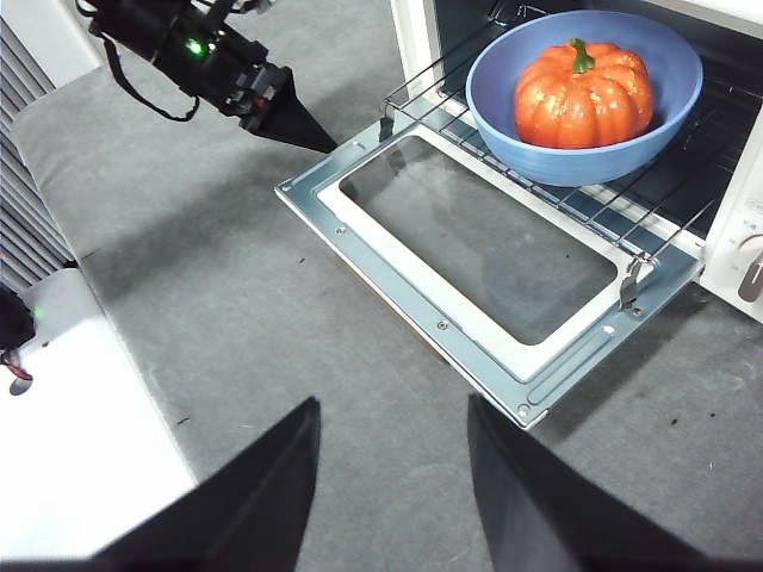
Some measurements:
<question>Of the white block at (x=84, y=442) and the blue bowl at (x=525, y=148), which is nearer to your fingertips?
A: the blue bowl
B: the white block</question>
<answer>A</answer>
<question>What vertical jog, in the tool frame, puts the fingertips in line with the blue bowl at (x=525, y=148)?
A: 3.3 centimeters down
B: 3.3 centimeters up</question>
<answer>B</answer>
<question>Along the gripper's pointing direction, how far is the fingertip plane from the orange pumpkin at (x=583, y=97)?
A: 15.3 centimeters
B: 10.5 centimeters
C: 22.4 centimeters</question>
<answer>C</answer>
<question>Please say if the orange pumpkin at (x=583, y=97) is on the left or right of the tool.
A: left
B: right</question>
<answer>B</answer>
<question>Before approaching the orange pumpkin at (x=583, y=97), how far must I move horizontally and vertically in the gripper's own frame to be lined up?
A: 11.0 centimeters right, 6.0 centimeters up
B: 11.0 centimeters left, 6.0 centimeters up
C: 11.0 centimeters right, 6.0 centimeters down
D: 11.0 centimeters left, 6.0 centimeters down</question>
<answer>A</answer>
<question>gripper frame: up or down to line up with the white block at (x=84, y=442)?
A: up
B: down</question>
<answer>B</answer>
